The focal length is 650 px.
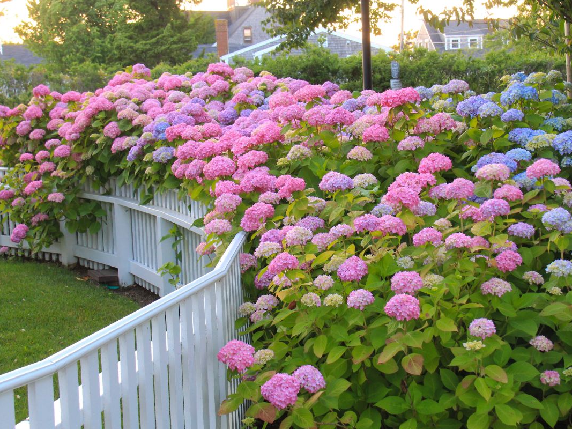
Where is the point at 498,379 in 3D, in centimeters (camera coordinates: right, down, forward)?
(73, 57, 222)

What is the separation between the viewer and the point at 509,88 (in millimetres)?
4156

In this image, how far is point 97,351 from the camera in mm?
1880

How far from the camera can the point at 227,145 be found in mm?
4356

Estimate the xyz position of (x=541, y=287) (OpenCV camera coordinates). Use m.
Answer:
(1.10, 0.31, 2.78)

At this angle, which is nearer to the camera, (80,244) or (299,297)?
(299,297)

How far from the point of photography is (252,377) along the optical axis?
274 cm

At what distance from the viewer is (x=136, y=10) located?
115ft

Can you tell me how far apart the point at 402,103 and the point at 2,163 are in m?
6.14

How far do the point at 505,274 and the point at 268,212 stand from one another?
130 centimetres

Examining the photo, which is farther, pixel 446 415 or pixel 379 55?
pixel 379 55

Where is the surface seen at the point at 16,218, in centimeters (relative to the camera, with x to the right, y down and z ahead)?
(-321, 5, 768)

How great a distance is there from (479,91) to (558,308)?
10240 mm

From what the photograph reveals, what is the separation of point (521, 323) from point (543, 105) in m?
2.17

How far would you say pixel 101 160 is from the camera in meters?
6.46

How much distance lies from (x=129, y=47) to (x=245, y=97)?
30.8 meters

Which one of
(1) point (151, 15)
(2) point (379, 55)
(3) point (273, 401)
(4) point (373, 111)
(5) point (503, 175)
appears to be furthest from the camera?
(1) point (151, 15)

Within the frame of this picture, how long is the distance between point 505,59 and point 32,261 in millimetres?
10014

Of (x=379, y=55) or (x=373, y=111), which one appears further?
(x=379, y=55)

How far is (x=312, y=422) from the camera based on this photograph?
91.4 inches

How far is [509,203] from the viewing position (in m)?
3.16

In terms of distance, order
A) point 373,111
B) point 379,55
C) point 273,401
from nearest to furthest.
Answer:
1. point 273,401
2. point 373,111
3. point 379,55

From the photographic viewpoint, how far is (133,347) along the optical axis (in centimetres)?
209
